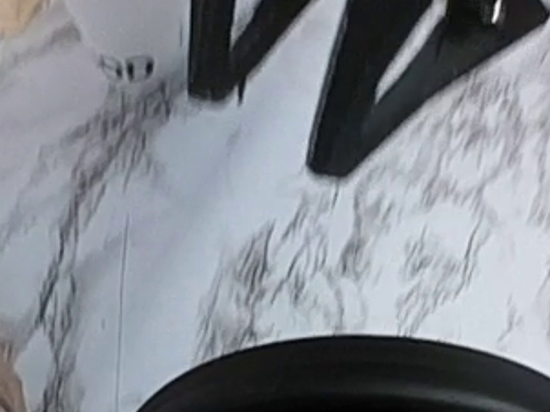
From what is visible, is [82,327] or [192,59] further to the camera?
[82,327]

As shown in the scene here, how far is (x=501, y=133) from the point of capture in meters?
0.38

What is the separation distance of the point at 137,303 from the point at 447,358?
0.935 feet

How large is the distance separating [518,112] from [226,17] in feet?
0.91

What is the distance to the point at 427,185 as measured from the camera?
0.36m

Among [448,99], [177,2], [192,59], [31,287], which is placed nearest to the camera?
[192,59]

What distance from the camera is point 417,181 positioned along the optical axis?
1.201 feet

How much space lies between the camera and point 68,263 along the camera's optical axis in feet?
1.15

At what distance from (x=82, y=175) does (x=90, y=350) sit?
0.376 feet

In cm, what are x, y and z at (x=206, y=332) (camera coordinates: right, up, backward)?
(-3.7, -6.7, -32.4)

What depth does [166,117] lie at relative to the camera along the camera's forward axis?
15.69 inches

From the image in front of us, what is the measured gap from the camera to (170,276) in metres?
0.34

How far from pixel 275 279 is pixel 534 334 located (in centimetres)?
14.8

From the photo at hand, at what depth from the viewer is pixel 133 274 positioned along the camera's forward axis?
343 mm

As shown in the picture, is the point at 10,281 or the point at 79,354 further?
the point at 10,281

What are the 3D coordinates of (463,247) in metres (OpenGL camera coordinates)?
(0.108, -0.023, -0.343)

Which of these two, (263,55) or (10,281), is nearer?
(263,55)

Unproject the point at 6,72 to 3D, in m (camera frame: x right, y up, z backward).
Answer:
(-0.203, 0.105, -0.432)

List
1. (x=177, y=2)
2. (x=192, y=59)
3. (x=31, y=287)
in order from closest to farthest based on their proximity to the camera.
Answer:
(x=192, y=59), (x=31, y=287), (x=177, y=2)

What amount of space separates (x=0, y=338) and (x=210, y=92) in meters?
0.22

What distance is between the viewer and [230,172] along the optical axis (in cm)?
37.4

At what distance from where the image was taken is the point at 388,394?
0.07 m

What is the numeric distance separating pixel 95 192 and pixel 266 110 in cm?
12.0
